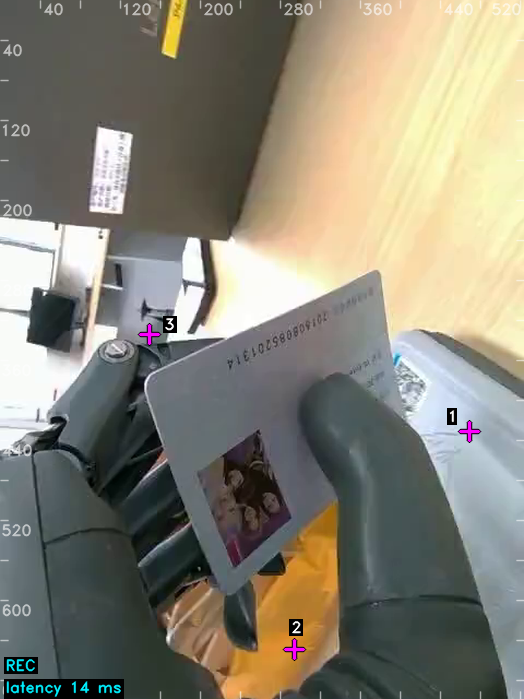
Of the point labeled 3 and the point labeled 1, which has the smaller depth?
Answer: The nearer one is the point labeled 1.
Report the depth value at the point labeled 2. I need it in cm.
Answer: Roughly 24.8 cm.
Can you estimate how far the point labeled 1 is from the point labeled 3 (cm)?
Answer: roughly 243.3 cm
